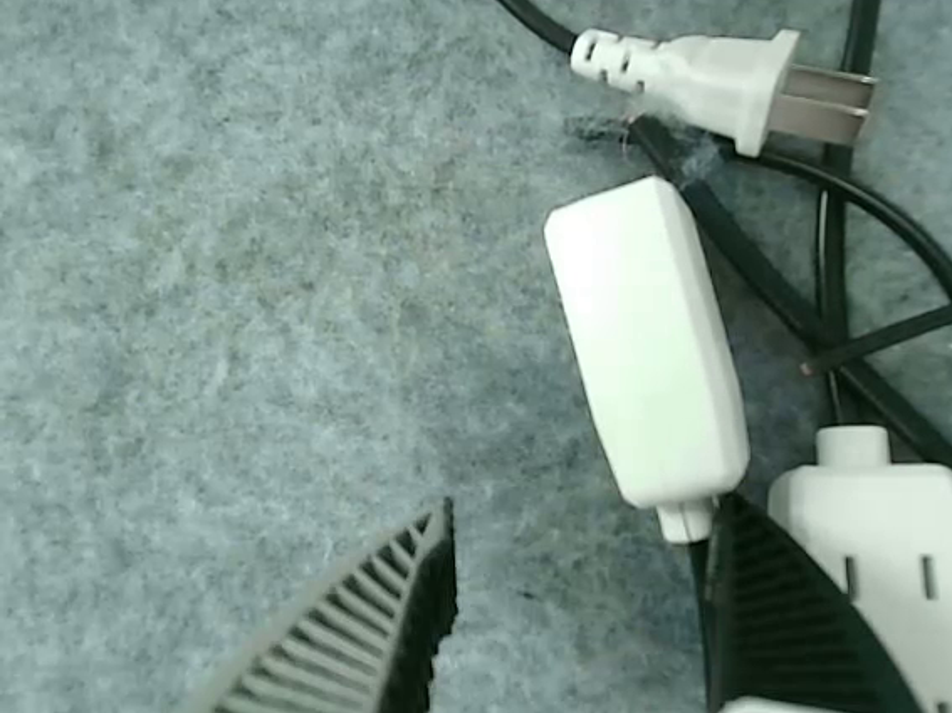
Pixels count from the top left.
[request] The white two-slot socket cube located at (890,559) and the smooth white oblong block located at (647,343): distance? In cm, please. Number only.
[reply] 5.2
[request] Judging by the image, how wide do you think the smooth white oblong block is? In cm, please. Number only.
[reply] 2.4
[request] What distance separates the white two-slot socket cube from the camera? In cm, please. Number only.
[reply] 12.1
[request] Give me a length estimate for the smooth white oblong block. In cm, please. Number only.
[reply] 5.9
